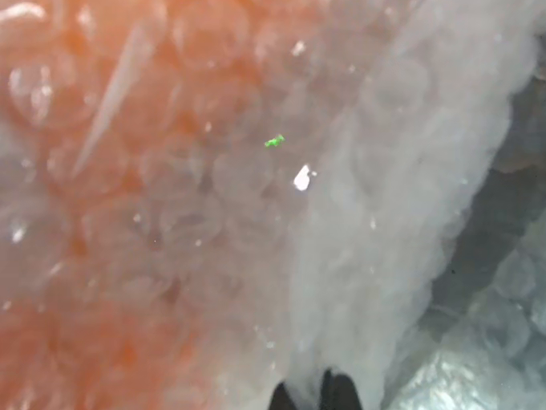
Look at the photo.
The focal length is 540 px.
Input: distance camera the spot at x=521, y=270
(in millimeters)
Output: 110
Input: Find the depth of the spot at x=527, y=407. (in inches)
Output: 4.6
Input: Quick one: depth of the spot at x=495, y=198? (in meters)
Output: 0.108
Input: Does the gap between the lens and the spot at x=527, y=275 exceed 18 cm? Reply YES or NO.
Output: NO.
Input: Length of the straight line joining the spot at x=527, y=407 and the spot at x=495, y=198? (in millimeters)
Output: 41
